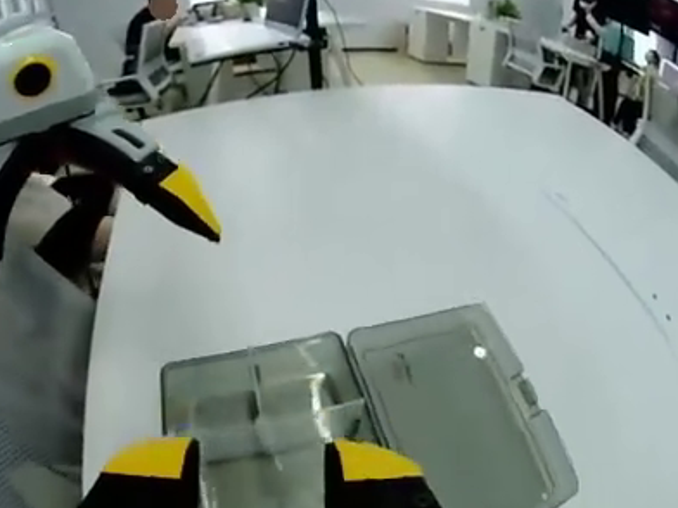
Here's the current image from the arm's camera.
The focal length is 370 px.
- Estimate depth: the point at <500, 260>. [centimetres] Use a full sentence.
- The estimated depth of the point at <500, 260> from the camera is 35.7 centimetres.
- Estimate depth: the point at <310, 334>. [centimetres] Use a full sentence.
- The estimated depth of the point at <310, 334> from the camera is 28.1 centimetres.
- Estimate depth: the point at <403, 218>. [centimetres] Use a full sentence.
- The estimated depth of the point at <403, 218> from the camera is 39.9 centimetres.
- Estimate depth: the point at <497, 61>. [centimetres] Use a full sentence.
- The estimated depth of the point at <497, 61> from the camera is 309.4 centimetres.
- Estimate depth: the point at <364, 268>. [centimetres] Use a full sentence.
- The estimated depth of the point at <364, 268> from the camera is 33.9 centimetres.
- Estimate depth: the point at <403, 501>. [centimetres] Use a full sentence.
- The estimated depth of the point at <403, 501> from the camera is 7.1 centimetres.
